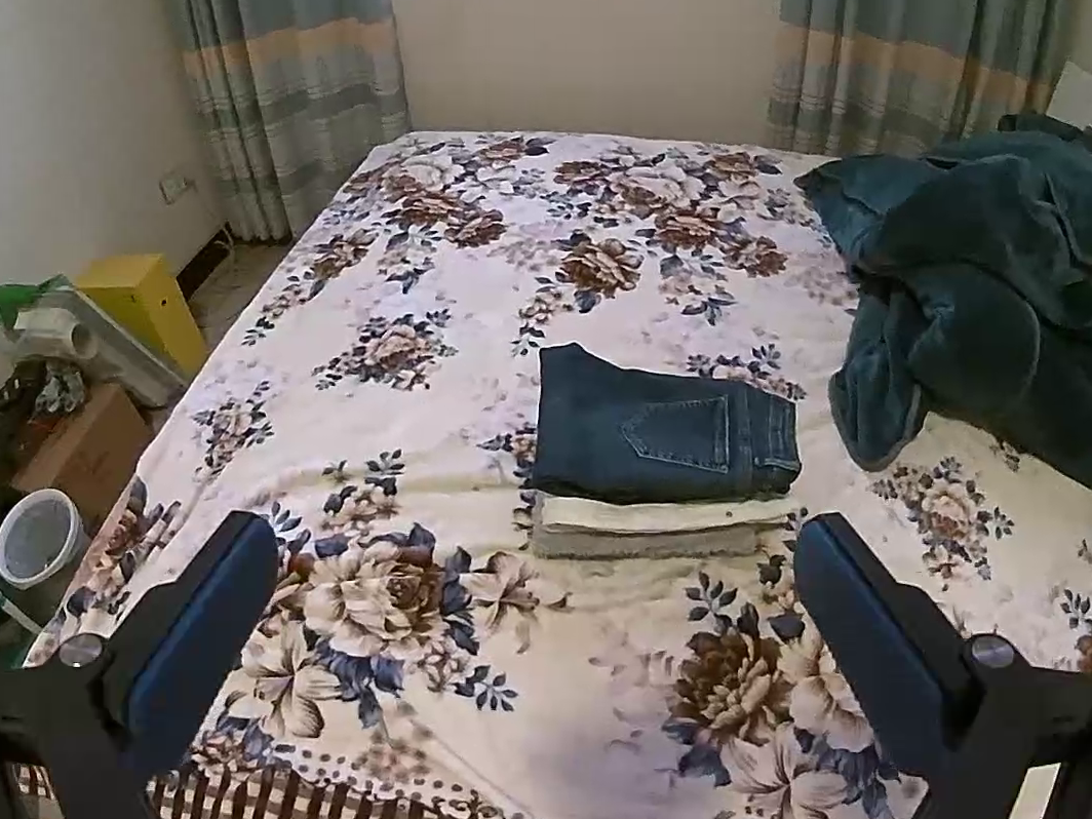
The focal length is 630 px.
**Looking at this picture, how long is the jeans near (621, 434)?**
About 12.0 inches.

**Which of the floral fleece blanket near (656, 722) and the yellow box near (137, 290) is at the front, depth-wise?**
The floral fleece blanket.

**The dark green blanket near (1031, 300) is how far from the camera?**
About 28.7 inches.

